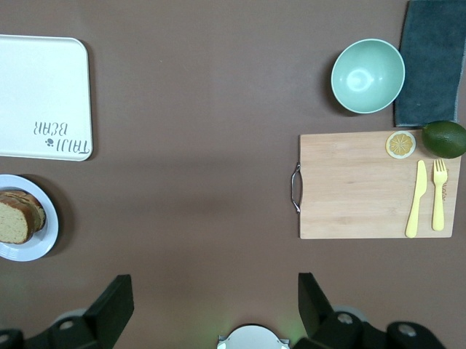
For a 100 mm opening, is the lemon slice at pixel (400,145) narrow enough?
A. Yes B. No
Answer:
A
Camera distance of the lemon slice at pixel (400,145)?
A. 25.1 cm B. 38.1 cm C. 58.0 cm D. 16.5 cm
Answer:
C
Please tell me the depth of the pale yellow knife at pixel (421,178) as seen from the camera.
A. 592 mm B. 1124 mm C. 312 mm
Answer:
A
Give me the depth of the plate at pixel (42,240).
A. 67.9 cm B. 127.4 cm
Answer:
A
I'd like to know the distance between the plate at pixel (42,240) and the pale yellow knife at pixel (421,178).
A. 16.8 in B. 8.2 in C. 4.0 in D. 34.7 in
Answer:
D
